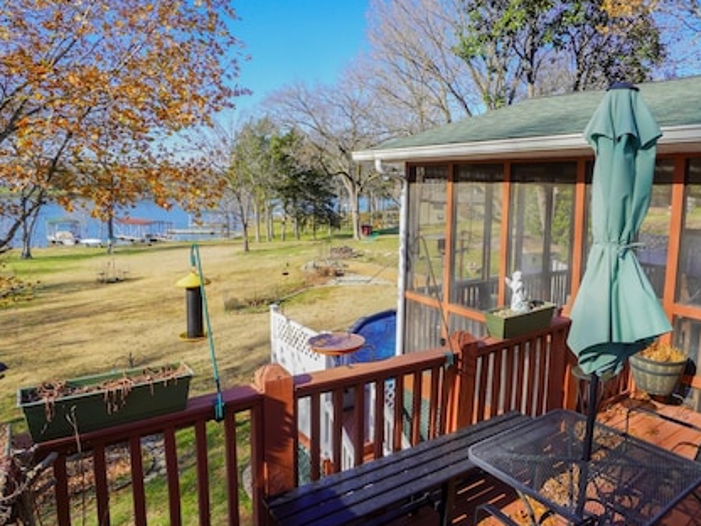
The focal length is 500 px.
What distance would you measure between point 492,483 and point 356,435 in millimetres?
1038

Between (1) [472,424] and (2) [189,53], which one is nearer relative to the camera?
(1) [472,424]

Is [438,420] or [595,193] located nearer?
[595,193]

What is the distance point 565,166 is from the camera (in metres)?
4.91

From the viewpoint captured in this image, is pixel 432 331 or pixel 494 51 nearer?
pixel 432 331

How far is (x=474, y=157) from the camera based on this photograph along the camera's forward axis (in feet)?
18.4

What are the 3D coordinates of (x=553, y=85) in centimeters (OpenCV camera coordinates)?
(685, -597, 1590)

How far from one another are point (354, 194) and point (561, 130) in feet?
71.9

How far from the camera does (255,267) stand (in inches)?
790

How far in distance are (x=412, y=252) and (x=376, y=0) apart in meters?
14.1

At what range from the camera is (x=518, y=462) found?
2.35 meters

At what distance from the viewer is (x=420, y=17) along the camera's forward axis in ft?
54.7

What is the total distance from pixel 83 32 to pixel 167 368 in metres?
4.23

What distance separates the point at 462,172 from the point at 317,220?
24352mm

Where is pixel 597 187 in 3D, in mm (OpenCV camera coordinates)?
(1133, -343, 2151)

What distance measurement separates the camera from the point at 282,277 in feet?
56.6

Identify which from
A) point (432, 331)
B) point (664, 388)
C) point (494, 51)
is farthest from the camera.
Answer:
point (494, 51)

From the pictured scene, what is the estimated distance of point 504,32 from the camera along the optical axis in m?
14.2

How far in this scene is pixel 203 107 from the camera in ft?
19.9

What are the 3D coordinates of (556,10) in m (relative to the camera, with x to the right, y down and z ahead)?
(5.96, -7.25, 13.57)

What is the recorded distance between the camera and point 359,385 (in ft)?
8.57

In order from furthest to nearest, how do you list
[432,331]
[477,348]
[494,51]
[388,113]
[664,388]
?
[388,113] → [494,51] → [432,331] → [664,388] → [477,348]

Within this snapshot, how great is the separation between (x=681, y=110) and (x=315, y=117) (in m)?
20.5
